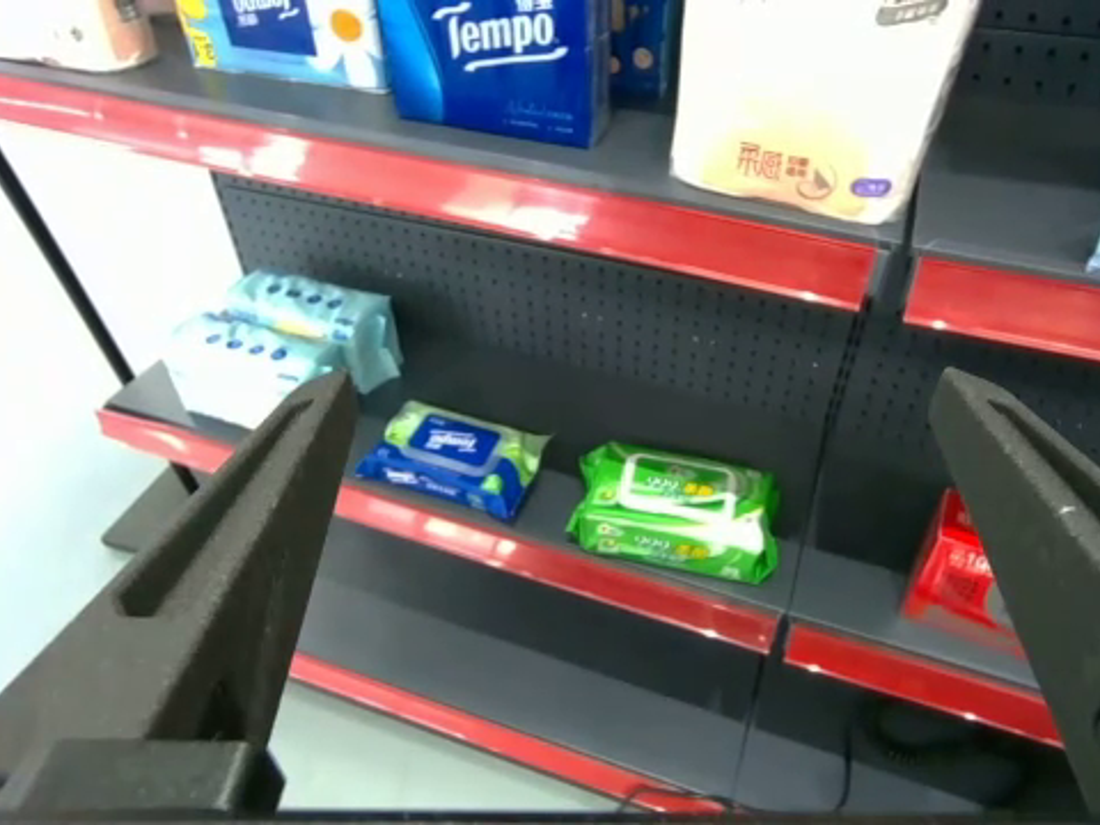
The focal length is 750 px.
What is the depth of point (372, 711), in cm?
106.5
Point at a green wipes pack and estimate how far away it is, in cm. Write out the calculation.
Location: (677, 512)
Edge pixels: (587, 493), (769, 530)
Size in pixels = √((769 - 587)² + (530 - 493)²) = 186 px
Actual size ≈ 17.2 cm
Distance = focal length · actual size / size in pixels = 750 · 17.2 / 186 = 69.4 cm
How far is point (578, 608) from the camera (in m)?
1.08
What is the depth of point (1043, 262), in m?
0.42
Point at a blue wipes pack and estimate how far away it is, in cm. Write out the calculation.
Location: (498, 60)
Edge pixels: (393, 73), (608, 73)
Size in pixels = 608 - 393 = 215 px
Actual size ≈ 15.2 cm
Distance = focal length · actual size / size in pixels = 750 · 15.2 / 215 = 53.0 cm
